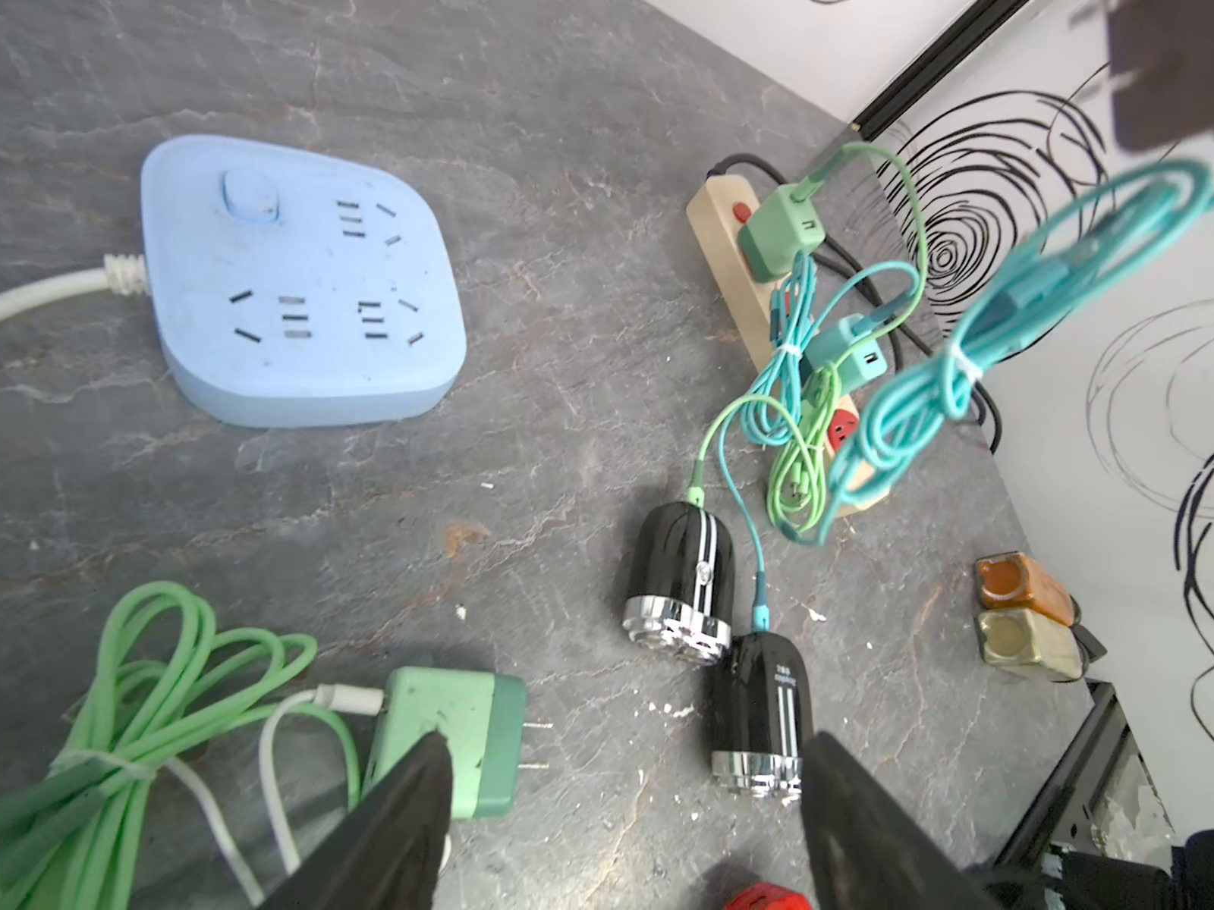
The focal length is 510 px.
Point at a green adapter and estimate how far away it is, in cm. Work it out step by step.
Position in the image: (470, 706)
Endpoints: (377, 730), (520, 753)
Size in pixels = √((520 − 377)² + (753 − 730)²) = 145 px
Actual size ≈ 4.7 cm
Distance from the camera = focal length × actual size ÷ size in pixels = 510 × 4.7 ÷ 145 = 16.5 cm
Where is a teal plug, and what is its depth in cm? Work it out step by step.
Position in the image: (828, 346)
Endpoints: (831, 327), (864, 384)
Size in pixels = √((864 − 831)² + (384 − 327)²) = 66 px
Actual size ≈ 3.9 cm
Distance from the camera = focal length × actual size ÷ size in pixels = 510 × 3.9 ÷ 66 = 30.1 cm
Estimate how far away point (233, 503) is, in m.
0.175
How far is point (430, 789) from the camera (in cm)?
8.1
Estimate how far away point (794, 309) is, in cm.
30.9
